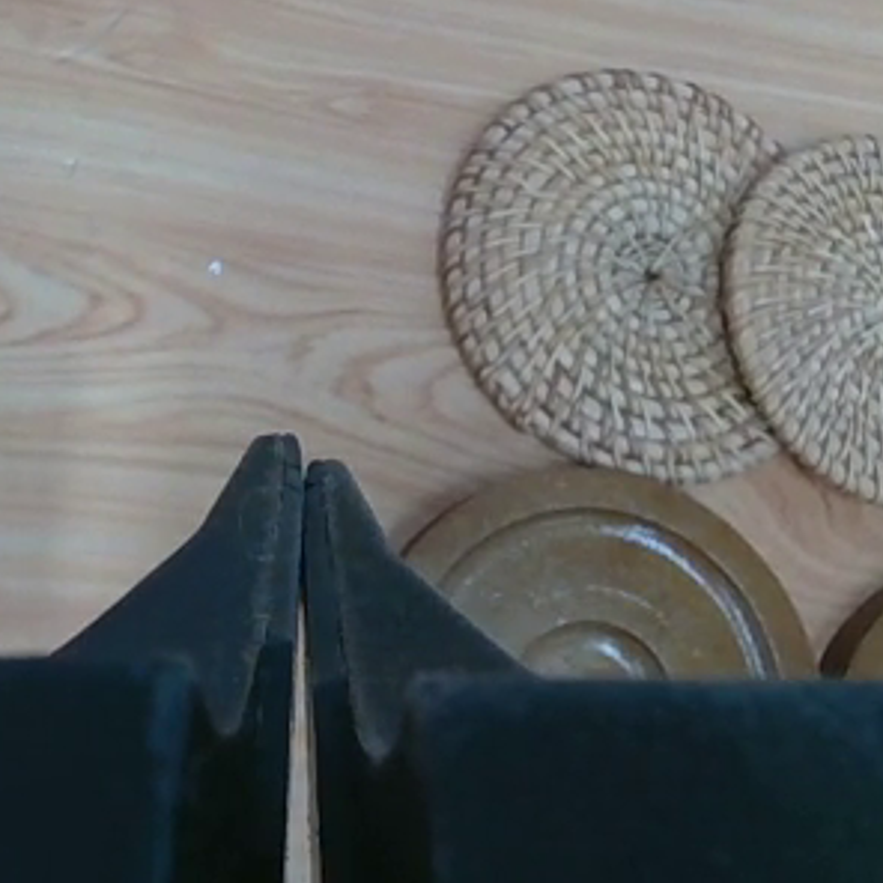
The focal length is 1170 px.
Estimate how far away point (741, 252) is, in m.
0.288
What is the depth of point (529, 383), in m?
0.279
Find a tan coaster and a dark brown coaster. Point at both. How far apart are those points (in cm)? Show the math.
Tan coaster: at (598, 195), depth: about 29.2 cm
Dark brown coaster: at (598, 574), depth: about 26.6 cm
Gap across the image: about 9.0 cm
Depth gap = 29.2 - 26.6 = 2.6 cm
Total distance = sqrt(gap across the image^2 + depth gap^2) = sqrt(9.0^2 + 2.6^2) = 9.4 cm
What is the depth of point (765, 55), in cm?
31.6
